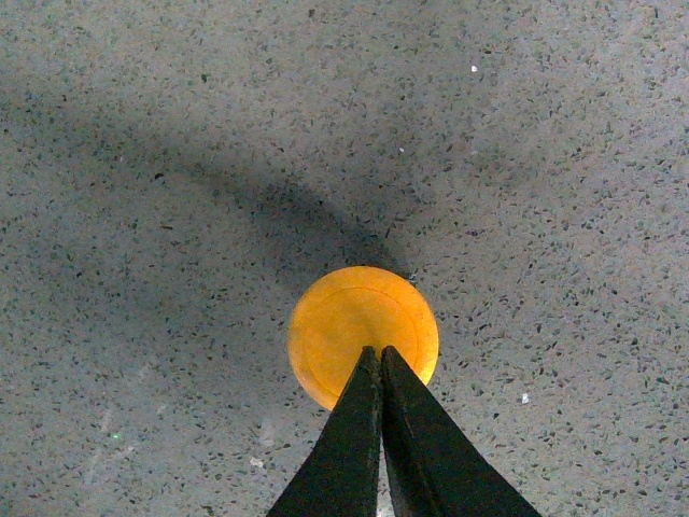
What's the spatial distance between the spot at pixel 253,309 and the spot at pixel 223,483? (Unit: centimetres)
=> Roughly 7.2 centimetres
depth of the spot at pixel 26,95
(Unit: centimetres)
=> Roughly 19.5 centimetres
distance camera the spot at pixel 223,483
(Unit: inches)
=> Roughly 6.9 inches
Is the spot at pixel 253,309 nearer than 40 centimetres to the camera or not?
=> Yes
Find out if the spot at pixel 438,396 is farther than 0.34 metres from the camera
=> No
